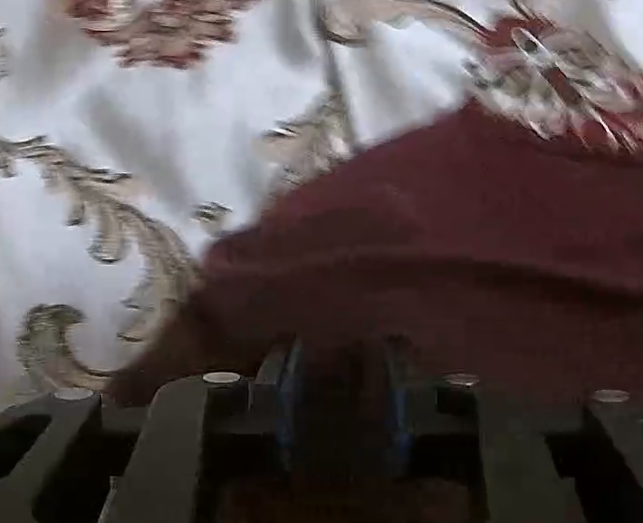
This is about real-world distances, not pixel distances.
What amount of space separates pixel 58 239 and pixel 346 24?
154 millimetres

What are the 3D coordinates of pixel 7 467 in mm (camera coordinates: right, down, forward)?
(-42, 29, 82)

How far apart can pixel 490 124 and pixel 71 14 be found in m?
0.196

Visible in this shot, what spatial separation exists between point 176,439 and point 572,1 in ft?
0.981

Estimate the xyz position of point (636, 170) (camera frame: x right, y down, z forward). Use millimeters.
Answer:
(121, -33, 241)

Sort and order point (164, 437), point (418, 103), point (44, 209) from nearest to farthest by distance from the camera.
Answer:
point (164, 437) → point (44, 209) → point (418, 103)

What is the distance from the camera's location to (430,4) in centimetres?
30.1

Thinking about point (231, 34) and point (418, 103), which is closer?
point (418, 103)

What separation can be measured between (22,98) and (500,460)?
257mm

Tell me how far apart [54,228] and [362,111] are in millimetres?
127

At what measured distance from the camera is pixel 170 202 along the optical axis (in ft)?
0.829

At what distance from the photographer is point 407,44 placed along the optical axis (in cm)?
28.1

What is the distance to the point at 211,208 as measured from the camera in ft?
0.829

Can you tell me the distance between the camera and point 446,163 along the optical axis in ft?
0.781

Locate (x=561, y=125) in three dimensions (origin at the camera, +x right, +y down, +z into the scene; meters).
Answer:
(0.094, -0.052, 0.251)

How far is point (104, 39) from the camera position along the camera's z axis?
29.7 centimetres

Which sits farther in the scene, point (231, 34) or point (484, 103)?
point (231, 34)

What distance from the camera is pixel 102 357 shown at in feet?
0.704

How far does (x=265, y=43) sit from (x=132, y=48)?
6.4cm

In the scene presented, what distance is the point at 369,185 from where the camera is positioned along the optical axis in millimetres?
232

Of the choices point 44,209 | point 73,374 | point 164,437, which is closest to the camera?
point 164,437

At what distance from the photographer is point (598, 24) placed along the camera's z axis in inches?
11.37
